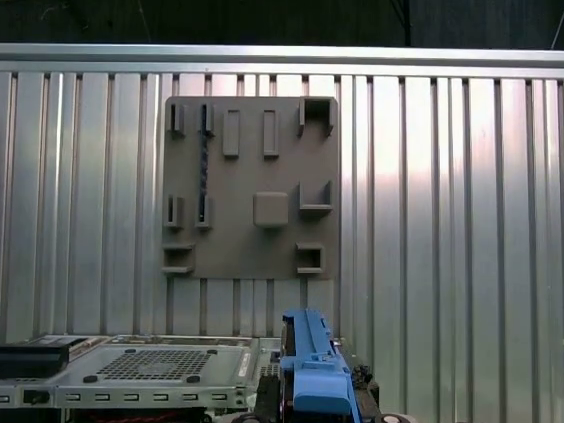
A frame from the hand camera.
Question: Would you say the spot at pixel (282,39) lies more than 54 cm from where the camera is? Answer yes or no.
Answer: yes

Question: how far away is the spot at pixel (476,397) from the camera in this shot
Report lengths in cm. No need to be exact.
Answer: 45 cm

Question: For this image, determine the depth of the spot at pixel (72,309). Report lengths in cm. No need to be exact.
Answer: 47 cm

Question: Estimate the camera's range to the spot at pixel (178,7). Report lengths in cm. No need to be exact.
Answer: 133 cm

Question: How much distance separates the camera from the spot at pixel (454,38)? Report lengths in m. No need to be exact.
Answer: 1.29 m

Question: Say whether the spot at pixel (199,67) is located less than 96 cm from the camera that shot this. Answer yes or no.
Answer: yes

